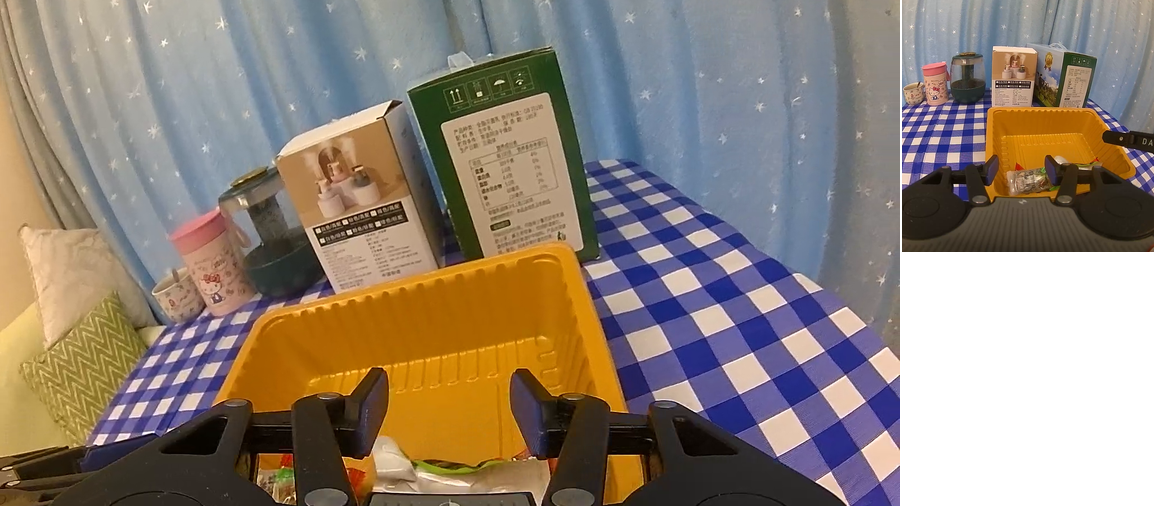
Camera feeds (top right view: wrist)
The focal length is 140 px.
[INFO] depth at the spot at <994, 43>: 24.9 in
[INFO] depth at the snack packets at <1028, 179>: 8.3 in
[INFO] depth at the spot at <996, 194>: 6.5 in
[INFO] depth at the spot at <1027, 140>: 13.4 in
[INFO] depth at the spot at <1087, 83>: 16.0 in
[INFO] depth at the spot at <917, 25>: 18.4 in
